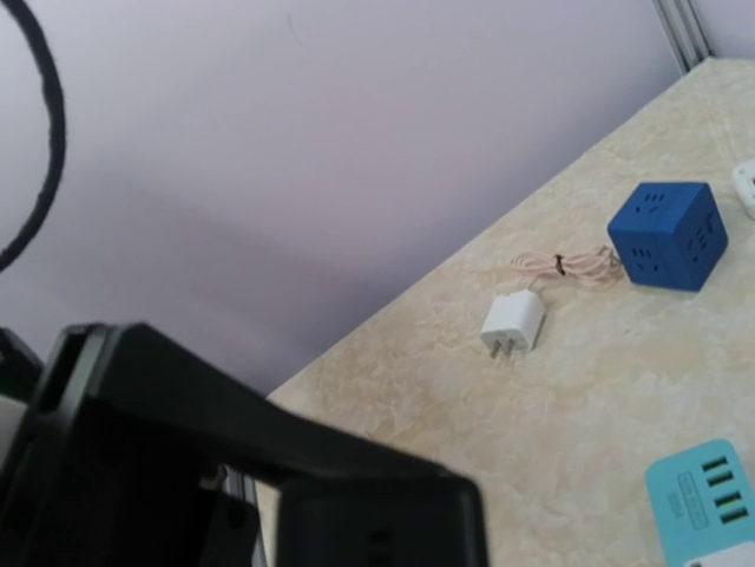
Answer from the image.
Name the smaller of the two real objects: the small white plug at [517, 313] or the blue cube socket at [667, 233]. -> small white plug
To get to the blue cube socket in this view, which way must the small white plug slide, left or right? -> right
